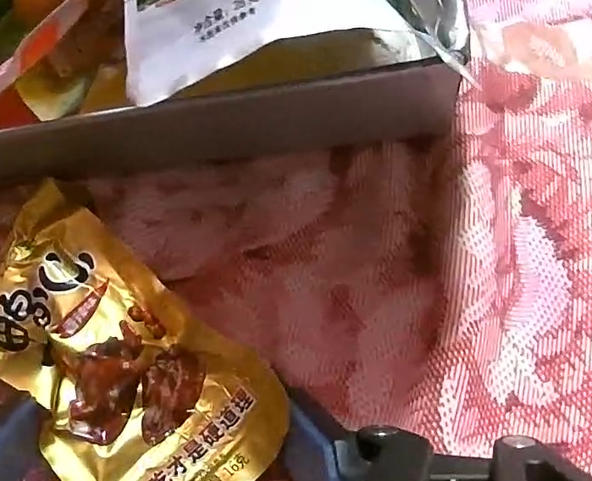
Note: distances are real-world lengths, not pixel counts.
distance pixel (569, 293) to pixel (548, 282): 0.7 cm
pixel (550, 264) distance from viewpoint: 16.8 cm
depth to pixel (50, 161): 17.6 cm
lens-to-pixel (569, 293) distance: 16.3 cm
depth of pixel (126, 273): 16.6 cm
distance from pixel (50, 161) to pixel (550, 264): 14.7 cm
